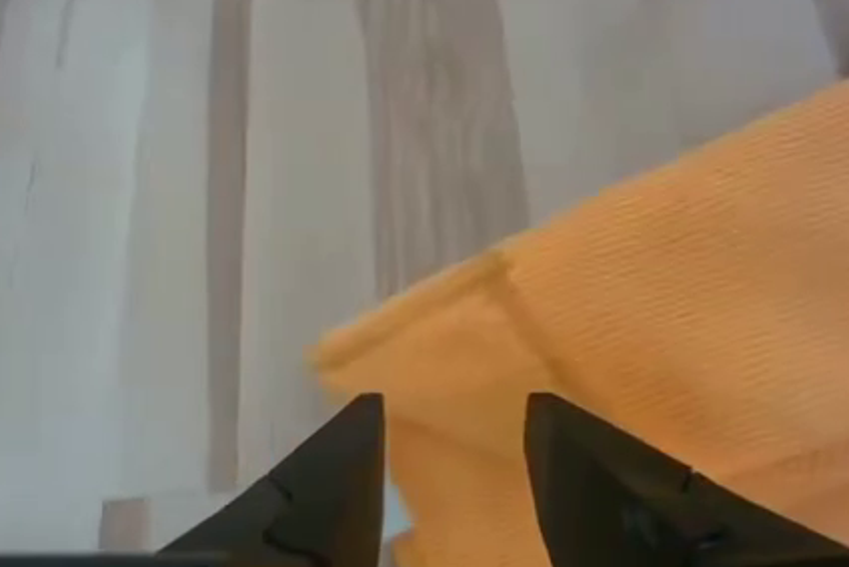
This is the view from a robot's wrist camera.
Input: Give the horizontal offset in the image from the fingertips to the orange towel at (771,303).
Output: Right by 7.7 cm
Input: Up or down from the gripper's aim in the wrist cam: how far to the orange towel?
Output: Up by 0.4 cm
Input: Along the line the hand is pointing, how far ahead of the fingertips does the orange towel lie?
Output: 4.3 cm
